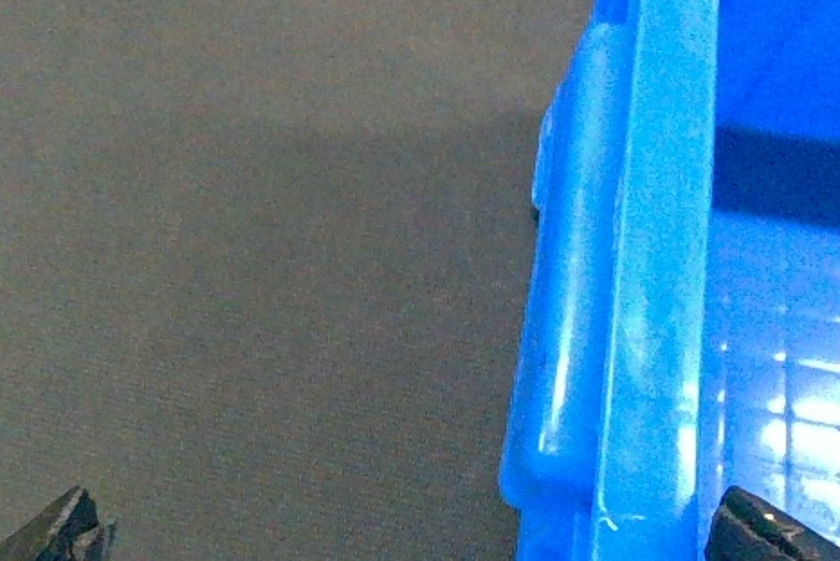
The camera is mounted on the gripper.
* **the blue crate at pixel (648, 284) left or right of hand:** Right.
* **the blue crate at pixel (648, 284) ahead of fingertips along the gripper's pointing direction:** 0.03 m.
